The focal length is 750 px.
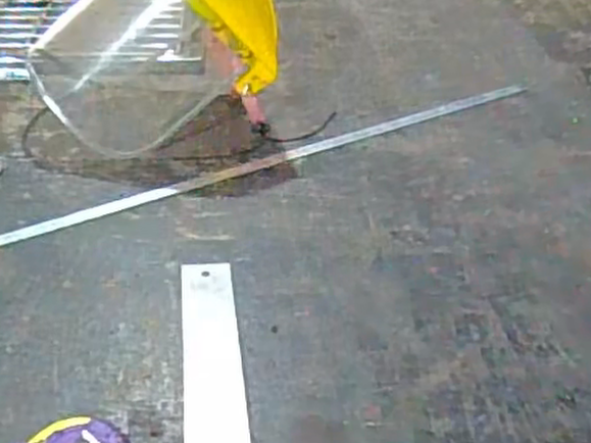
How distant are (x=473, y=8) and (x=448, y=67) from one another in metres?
0.237

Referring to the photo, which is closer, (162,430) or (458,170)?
(162,430)

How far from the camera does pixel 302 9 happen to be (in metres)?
1.187

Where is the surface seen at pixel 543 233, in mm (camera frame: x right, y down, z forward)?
(226, 10, 740)

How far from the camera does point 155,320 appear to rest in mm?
605

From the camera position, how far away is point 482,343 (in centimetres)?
61.8

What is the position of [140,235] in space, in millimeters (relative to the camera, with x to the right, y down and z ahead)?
(-145, 13, 688)

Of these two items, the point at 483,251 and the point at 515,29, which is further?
the point at 515,29

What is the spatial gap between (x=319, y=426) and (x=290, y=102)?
48.8 centimetres

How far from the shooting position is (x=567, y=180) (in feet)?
2.711

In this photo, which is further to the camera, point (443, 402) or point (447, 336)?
point (447, 336)

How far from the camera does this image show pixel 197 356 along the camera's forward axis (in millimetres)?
574

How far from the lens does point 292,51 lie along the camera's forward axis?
1.061m

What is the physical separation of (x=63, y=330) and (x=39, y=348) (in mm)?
26

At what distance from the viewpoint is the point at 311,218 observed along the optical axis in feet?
2.395

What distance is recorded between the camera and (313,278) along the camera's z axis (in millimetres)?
664

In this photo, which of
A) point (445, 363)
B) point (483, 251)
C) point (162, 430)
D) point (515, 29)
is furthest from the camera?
point (515, 29)

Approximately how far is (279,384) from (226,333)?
0.064 meters

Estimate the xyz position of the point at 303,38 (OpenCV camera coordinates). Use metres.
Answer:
(0.010, -0.269, 1.102)

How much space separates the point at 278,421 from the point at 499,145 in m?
0.469

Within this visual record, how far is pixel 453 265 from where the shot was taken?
0.690 meters

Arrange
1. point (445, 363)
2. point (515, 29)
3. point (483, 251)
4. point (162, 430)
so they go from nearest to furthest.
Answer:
point (162, 430) → point (445, 363) → point (483, 251) → point (515, 29)

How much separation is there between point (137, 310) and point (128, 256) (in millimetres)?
69
